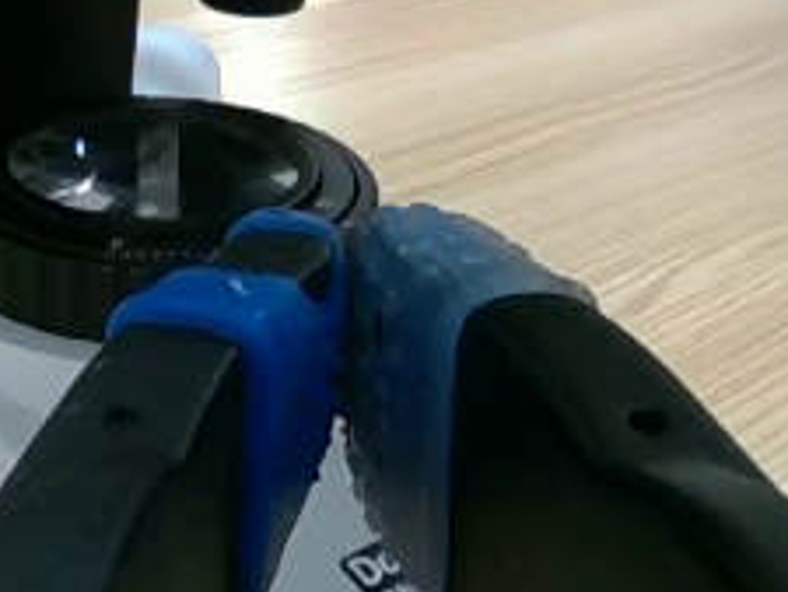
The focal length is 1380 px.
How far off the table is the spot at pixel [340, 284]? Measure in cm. 10.8 cm
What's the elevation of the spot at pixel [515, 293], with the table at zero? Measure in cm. 11.6 cm
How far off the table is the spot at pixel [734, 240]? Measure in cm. 0.0 cm
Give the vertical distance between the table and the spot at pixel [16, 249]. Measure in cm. 8.6 cm
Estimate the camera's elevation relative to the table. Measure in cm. 16.6 cm
